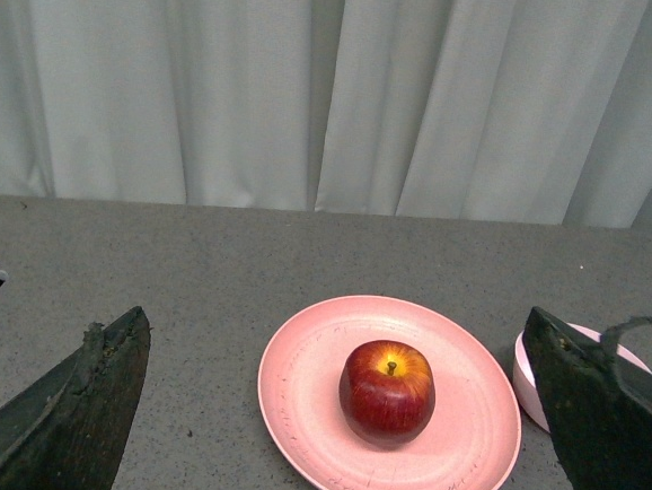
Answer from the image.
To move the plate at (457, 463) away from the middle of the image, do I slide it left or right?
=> Right
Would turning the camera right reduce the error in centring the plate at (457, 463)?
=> Yes
